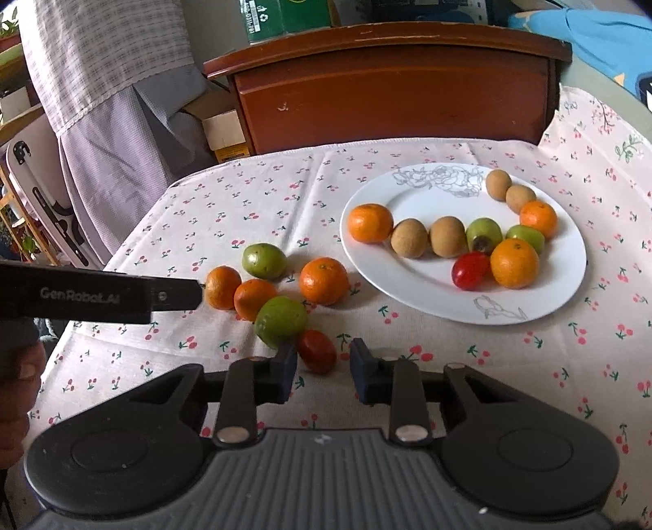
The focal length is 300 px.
**Question:** How far apart are the surface at [168, 415] and the surface at [254, 146] in real space, point to point?
**Answer:** 0.429 m

**Question:** Of the surface at [401, 258] and the surface at [480, 198], which lies nearer to the camera?
**Answer:** the surface at [401, 258]

**Question:** Quick one: depth of the surface at [248, 424]?
**Answer:** 0.061 m

**Question:** depth from camera for the surface at [168, 415]
**Answer:** 0.058 m

**Question:** Which of the surface at [254, 146] and the surface at [274, 339] is at the greater distance from the camera?
**Answer:** the surface at [254, 146]

**Question:** How far is the surface at [401, 258] from the surface at [480, 198]?
**Answer:** 0.116 m

